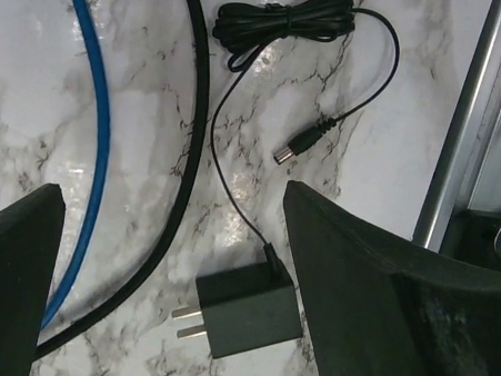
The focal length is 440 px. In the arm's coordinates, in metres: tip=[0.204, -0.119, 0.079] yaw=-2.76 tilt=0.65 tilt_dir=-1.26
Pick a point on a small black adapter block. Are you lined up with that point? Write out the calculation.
Small black adapter block: pixel (249, 302)
Going straight down, the gripper lands at: (170, 146)
Offset right in the image ≈ 0.036 m
Offset up in the image ≈ -0.074 m
Image right, in the arm's axes = (cos(yaw), sin(yaw)) = (cos(-2.76), sin(-2.76)) = (-0.928, -0.372)
Image up, in the arm's axes = (-sin(yaw), cos(yaw)) = (0.372, -0.928)
Move = offset right * image right + offset up * image up = 0.036 * (-0.928, -0.372) + (-0.074) * (0.372, -0.928) = (-0.061, 0.055) m
Goal = tip + move = (0.204, -0.119) + (-0.061, 0.055) = (0.143, -0.064) m
Length of the move = sqrt((-0.061)^2 + 0.055^2) = 0.082 m
Lined up (within 0.02 m)? 0.082 >= 0.02, so no
